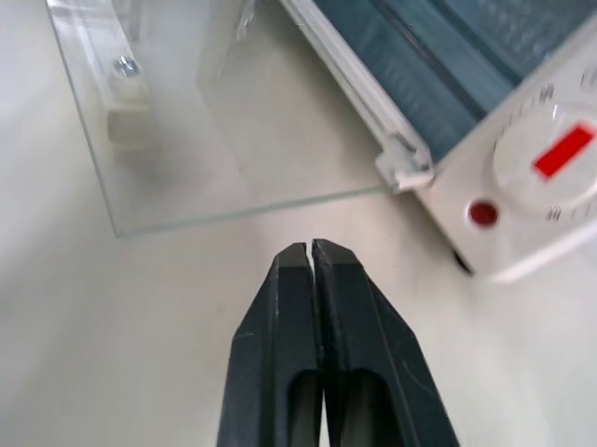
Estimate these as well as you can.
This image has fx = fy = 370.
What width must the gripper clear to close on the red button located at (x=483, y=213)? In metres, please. approx. 0.013 m
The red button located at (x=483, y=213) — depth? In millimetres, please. approx. 174 mm
